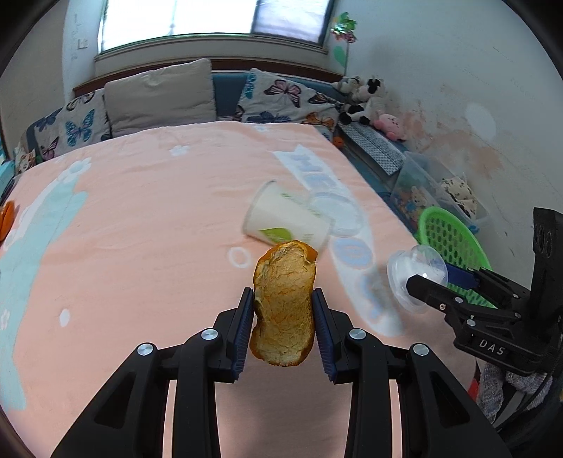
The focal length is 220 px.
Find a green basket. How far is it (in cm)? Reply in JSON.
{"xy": [440, 231], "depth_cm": 41.1}
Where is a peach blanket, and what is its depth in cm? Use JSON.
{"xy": [126, 247], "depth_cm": 21.0}
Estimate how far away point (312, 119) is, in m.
1.067
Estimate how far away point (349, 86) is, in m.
1.080
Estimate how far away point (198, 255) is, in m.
0.225
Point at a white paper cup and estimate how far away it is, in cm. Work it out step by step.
Pixel: (278, 217)
Endpoints: (251, 203), (327, 239)
Apparent size = sqrt((327 - 251)**2 + (239 - 203)**2) = 84 px
Real size ~ 8.3 cm
Depth = focal length * real size / apparent size = 220 * 8.3 / 84 = 21.7 cm
